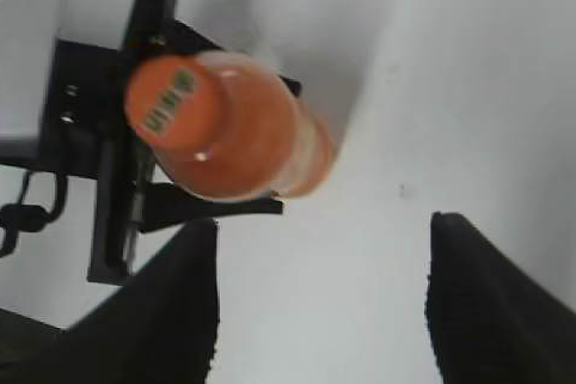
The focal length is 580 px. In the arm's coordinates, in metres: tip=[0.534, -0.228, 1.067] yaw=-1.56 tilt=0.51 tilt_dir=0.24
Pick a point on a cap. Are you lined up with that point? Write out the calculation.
Cap: pixel (175, 105)
Where the gripper would land: (370, 204)
Offset right in the image: about -0.052 m
Offset up in the image: about 0.041 m
Image right, in the arm's axes = (cos(yaw), sin(yaw)) = (cos(-1.56), sin(-1.56)) = (0.011, -1.000)
Image up, in the arm's axes = (-sin(yaw), cos(yaw)) = (1.000, 0.011)
Move = offset right * image right + offset up * image up = -0.052 * (0.011, -1.000) + 0.041 * (1.000, 0.011) = (0.040, 0.052) m
Goal = tip + move = (0.534, -0.228) + (0.040, 0.052) = (0.574, -0.176) m
Length of the move = sqrt(0.040^2 + 0.052^2) = 0.066 m
Lined up (within 0.02 m)? 0.066 >= 0.02, so no
